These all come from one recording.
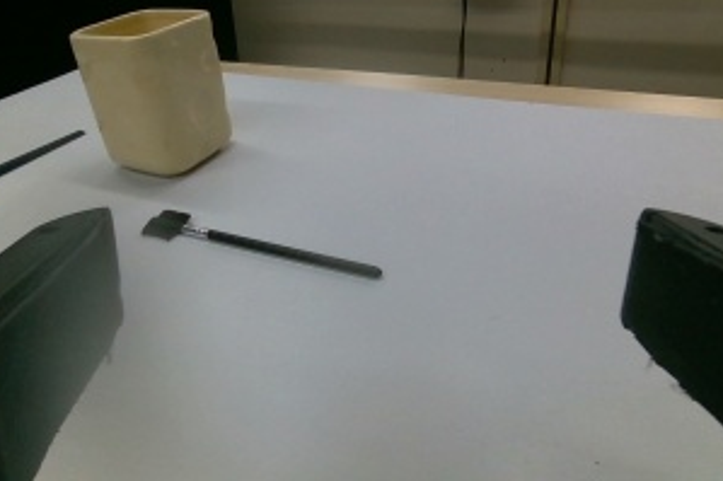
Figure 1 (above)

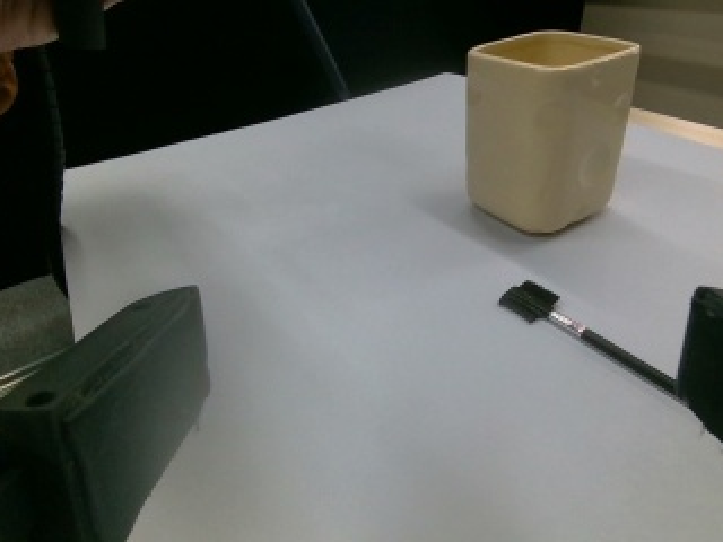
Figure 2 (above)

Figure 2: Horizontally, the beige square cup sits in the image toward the right.
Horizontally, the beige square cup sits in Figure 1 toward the left.
